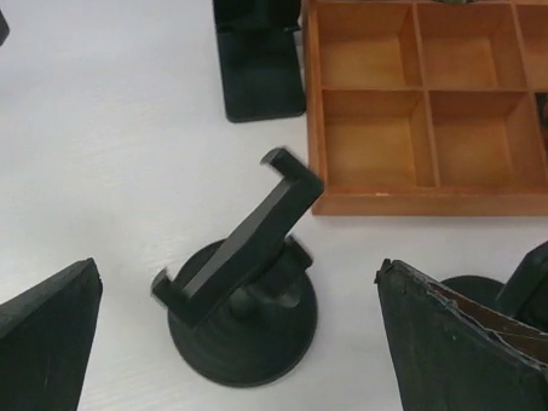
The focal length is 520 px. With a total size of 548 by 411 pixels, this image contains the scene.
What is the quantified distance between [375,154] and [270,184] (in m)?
0.092

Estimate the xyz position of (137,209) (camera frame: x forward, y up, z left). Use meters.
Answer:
(0.420, -0.003, 0.112)

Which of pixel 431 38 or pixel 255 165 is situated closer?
pixel 255 165

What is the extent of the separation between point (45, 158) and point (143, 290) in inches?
5.63

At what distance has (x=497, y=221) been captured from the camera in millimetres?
434

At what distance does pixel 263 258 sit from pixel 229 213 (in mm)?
228

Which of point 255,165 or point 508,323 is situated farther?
point 255,165

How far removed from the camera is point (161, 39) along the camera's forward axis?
1.560ft

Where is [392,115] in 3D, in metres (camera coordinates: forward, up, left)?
(0.451, 0.076, -0.100)

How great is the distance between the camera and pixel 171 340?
38.7 centimetres

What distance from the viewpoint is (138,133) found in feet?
1.452

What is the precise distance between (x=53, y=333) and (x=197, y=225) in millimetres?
311

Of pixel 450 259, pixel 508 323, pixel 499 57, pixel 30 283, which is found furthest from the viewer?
pixel 499 57

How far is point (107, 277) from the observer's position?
40.0cm

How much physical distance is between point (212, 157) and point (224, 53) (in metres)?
0.098

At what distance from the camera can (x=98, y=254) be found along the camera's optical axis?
40.6 centimetres

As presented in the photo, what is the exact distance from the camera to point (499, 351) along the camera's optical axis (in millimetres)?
83

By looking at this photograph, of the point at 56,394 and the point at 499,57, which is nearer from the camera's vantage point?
the point at 56,394

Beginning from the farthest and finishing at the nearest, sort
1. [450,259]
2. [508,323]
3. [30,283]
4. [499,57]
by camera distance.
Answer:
1. [499,57]
2. [450,259]
3. [30,283]
4. [508,323]

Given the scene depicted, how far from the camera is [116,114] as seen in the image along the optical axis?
44.7cm

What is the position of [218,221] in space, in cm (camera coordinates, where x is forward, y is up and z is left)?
(42.0, -1.3, 4.5)

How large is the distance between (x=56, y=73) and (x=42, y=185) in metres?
0.108

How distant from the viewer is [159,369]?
37.9 cm
